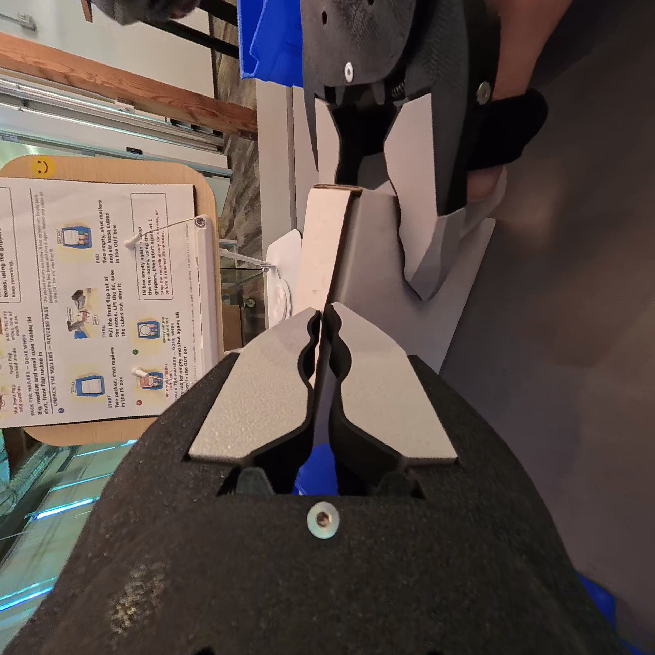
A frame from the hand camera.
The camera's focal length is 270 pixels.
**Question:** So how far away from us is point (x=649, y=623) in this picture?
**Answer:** About 0.124 m.

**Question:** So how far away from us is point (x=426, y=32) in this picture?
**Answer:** About 0.085 m.

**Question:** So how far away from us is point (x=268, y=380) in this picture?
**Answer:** About 0.084 m.

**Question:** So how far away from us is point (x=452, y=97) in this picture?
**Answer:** About 0.087 m.

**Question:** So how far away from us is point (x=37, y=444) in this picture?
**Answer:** About 4.293 m.

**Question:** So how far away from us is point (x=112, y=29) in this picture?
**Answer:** About 3.505 m.

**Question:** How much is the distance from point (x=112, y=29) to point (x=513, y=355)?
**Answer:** About 5.821 m.

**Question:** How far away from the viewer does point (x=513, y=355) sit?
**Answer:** About 0.167 m.

